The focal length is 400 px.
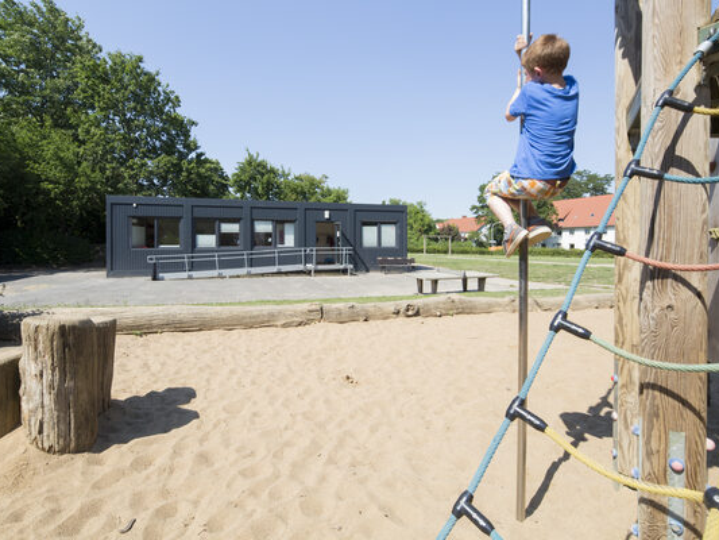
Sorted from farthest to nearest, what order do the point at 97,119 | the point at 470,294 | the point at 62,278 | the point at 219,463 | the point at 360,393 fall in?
the point at 97,119
the point at 62,278
the point at 470,294
the point at 360,393
the point at 219,463

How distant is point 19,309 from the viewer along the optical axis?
21.2 ft

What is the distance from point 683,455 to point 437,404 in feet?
8.26

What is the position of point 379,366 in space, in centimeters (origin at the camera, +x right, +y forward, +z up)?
(26, 515, -124)

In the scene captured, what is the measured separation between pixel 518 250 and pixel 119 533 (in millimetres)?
2948

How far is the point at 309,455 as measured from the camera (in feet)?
10.1

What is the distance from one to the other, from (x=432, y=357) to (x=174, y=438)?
11.2 ft

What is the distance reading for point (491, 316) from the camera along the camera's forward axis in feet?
26.9

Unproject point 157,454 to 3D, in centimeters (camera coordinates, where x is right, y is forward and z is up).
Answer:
(-154, 303, -140)

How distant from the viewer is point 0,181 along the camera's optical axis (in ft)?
73.2

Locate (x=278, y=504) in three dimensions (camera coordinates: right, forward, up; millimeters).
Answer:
(-510, 2516, -1470)

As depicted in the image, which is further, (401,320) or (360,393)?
(401,320)

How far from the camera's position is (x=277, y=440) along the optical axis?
3.29 meters

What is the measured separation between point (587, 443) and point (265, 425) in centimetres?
273

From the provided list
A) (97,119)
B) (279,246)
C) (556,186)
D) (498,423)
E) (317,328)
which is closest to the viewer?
(556,186)

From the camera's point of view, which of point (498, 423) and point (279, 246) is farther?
point (279, 246)

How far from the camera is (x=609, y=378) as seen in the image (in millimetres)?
4884

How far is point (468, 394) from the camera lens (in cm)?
430

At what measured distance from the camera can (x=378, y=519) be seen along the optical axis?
7.90 feet

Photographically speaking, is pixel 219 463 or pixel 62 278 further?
pixel 62 278

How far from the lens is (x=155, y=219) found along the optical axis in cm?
1908

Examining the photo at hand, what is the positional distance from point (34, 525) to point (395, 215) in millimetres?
20639

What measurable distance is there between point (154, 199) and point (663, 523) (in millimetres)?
20682
